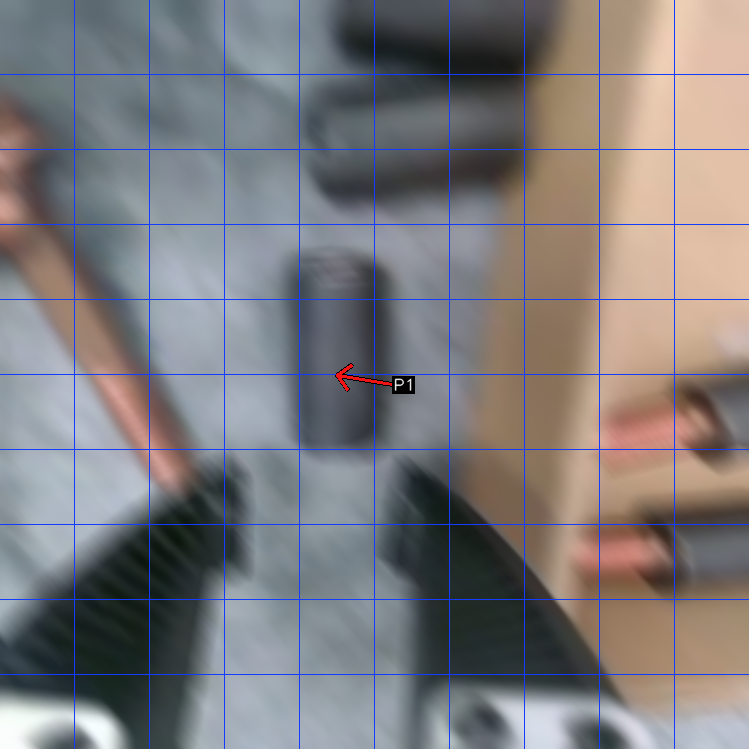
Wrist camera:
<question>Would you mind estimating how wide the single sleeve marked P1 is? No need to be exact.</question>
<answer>approx. 0.02 m</answer>
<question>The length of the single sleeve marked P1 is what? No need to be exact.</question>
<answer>approx. 0.04 m</answer>
